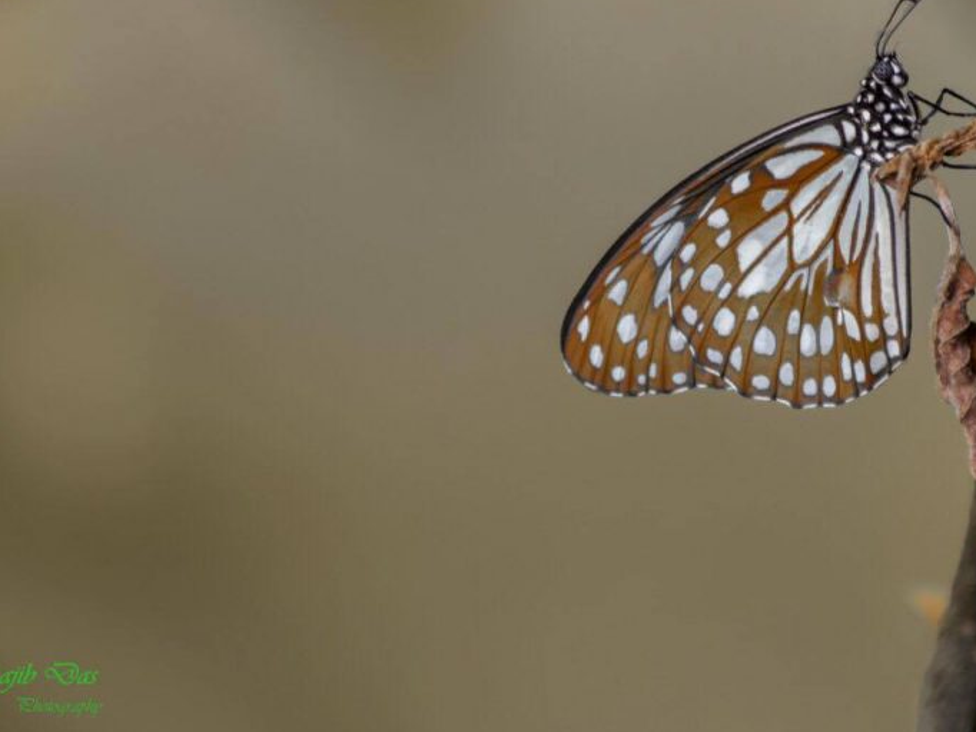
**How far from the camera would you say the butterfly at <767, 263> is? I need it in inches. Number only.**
9.3

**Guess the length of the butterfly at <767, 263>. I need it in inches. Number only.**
2.2

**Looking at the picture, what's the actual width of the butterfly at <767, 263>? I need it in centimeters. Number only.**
3.4

